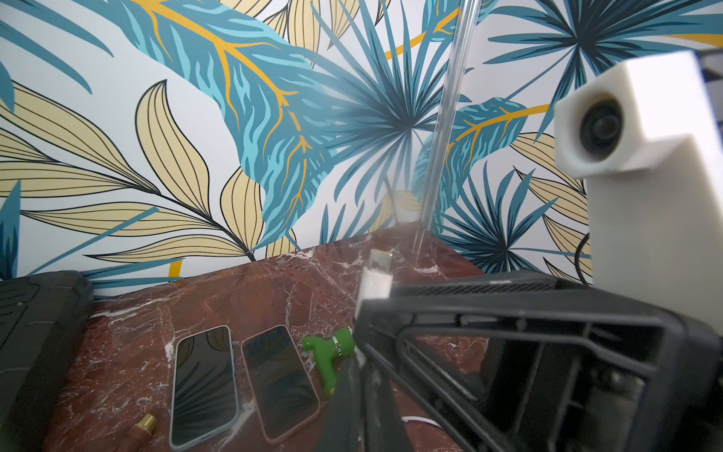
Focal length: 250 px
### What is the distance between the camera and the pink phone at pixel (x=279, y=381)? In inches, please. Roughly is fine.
Approximately 14 inches

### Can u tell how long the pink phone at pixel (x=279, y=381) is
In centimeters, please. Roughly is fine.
Approximately 15 centimeters

